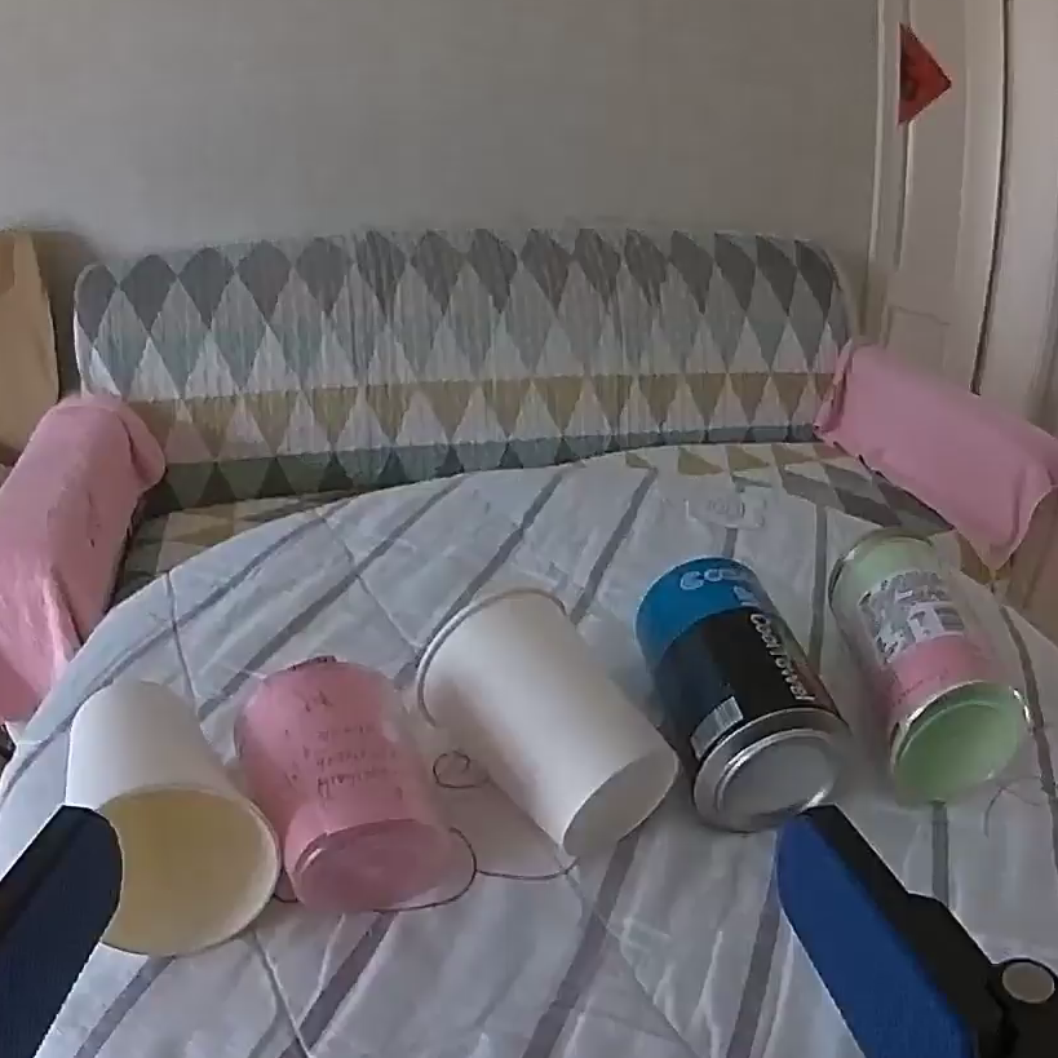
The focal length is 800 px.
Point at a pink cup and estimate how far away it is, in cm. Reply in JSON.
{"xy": [353, 787], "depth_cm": 23.7}
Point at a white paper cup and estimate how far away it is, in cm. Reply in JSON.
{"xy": [171, 811], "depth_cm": 22.3}
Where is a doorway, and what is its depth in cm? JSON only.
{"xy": [964, 119], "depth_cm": 186.7}
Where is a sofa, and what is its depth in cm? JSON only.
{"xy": [461, 353], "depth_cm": 135.5}
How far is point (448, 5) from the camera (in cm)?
119.8
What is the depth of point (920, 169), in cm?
205.7
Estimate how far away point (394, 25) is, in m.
1.200
